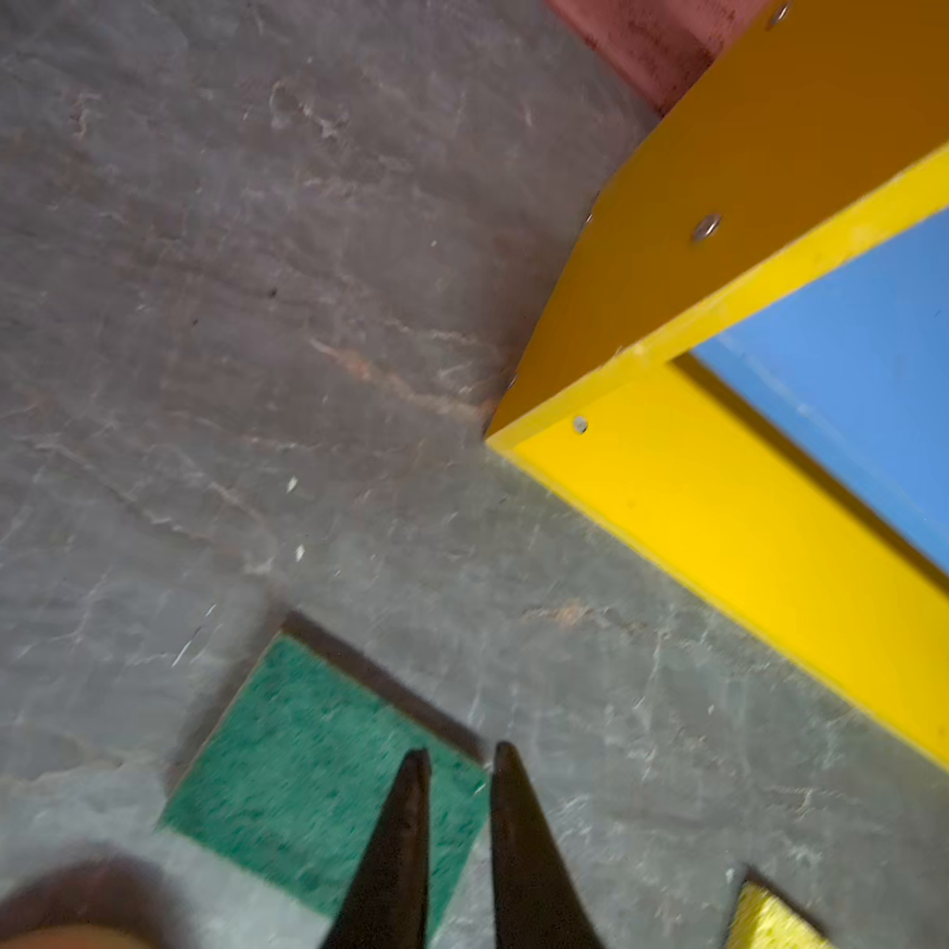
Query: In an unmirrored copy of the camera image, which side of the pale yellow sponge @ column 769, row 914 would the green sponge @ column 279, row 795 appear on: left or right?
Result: Left
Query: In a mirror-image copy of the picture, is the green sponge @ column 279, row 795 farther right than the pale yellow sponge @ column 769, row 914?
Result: Yes
